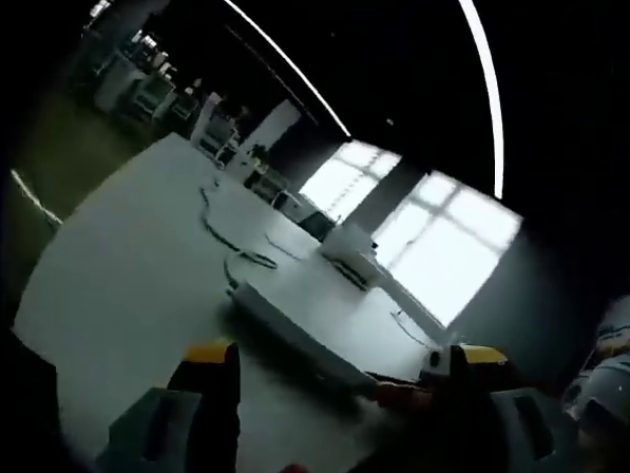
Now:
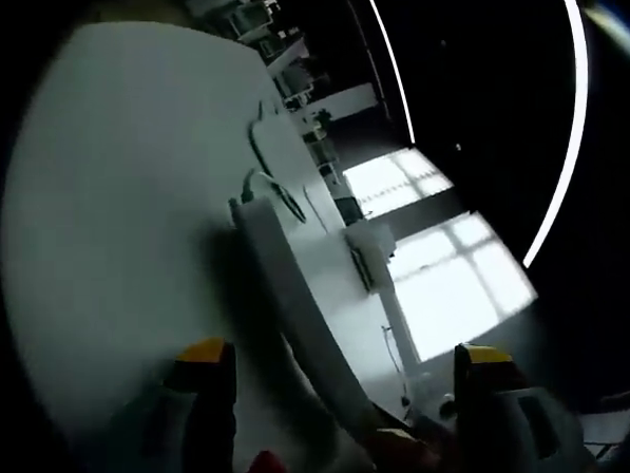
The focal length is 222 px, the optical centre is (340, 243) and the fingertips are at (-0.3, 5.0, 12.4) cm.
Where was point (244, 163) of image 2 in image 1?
[215, 255]
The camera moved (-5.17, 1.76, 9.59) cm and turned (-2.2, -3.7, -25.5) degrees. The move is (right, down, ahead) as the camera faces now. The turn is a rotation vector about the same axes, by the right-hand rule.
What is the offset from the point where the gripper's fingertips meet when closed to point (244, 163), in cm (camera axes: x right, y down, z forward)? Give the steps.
In image 1: (215, 255)
Lens distortion: too large to triangulate
Depth by eye ≈ 24.9 cm
Right of the camera ≈ -12.2 cm
Down from the camera ≈ -10.2 cm
From the fingertips = (right, down, depth) - fingertips = (-12.2, -10.2, 24.9) - (-0.3, 5.0, 12.4) = (-11.9, -15.2, 12.5) cm
If I closed now, would that point be between the fingertips? no
